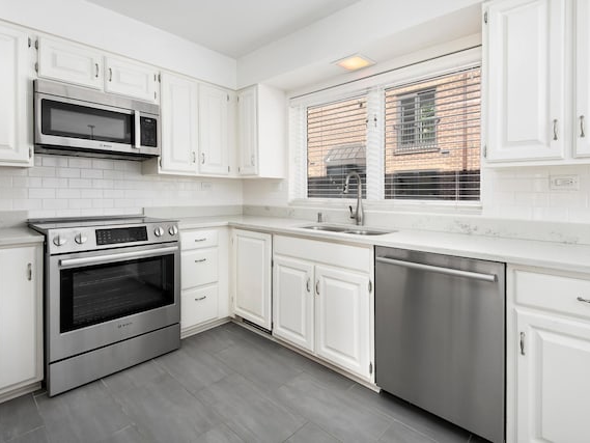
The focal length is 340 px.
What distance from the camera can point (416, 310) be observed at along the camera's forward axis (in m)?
1.85

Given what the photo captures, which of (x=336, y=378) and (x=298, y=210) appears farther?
(x=298, y=210)

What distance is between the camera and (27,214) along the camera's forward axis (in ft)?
8.24

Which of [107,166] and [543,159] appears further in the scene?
[107,166]

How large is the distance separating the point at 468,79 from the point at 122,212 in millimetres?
2915

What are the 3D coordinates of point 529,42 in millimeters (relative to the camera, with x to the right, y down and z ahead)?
(1172, -897, 1713)

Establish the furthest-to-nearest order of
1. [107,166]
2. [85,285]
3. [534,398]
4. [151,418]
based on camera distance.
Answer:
[107,166] > [85,285] > [151,418] > [534,398]

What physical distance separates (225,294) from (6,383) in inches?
62.8

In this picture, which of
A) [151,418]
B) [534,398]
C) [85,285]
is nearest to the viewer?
[534,398]

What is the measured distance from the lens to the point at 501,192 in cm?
213

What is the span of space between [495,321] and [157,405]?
1868mm

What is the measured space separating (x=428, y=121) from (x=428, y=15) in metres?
0.73

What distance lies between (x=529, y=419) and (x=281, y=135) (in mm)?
2896

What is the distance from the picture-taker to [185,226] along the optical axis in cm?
278

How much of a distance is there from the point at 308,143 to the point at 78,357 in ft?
8.42

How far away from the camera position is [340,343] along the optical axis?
7.39ft

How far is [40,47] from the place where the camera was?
227 cm

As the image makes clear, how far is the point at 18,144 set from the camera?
2.20 metres

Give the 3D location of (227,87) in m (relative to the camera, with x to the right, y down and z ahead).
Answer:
(-0.68, -1.34, 3.43)

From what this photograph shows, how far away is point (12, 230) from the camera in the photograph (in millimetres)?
2247

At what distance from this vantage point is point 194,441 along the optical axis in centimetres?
169

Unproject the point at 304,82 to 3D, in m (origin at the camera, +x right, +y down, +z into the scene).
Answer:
(0.09, -1.29, 3.19)

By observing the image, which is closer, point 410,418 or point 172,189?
point 410,418
